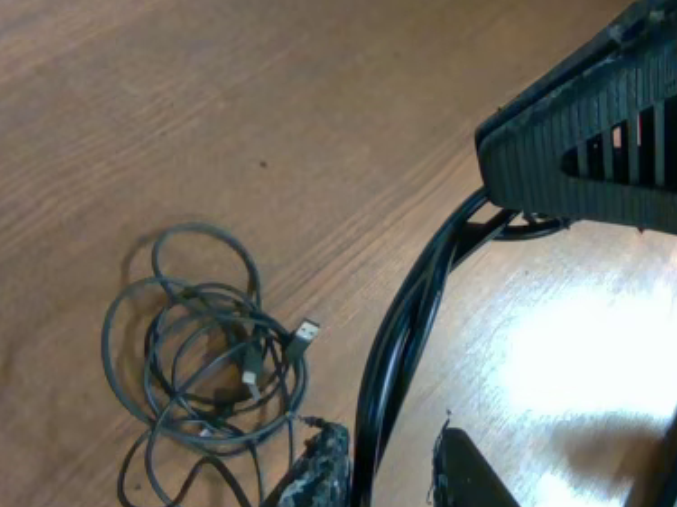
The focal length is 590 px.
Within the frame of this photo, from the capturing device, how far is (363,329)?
1.489 feet

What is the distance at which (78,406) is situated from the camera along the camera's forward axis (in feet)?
1.264

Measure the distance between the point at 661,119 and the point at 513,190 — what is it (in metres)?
0.029

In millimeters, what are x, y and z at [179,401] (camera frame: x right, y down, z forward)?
(-100, 95, 390)

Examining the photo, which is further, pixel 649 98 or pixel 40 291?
pixel 40 291

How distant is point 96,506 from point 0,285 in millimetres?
151

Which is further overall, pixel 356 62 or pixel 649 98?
pixel 356 62

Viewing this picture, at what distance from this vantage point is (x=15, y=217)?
0.415 m

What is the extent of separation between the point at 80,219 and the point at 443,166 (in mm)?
295

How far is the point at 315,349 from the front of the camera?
438 mm

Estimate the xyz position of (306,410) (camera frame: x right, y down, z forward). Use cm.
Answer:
(-2.2, 11.1, 42.1)

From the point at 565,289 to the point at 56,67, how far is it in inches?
17.90

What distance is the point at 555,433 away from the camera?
466 mm

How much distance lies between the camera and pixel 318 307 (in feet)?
1.475

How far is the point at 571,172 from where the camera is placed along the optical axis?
0.110 meters

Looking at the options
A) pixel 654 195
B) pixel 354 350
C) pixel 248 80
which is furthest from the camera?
pixel 248 80

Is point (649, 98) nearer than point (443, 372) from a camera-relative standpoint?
Yes

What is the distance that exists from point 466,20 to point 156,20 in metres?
0.304

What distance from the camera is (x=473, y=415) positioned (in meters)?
0.453

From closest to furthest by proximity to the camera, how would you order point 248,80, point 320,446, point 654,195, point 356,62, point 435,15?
point 320,446
point 654,195
point 248,80
point 356,62
point 435,15

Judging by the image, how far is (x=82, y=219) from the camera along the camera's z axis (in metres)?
0.426

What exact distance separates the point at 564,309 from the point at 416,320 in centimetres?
44.0

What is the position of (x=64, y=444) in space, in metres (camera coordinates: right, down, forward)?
(-0.165, 0.116, 0.376)
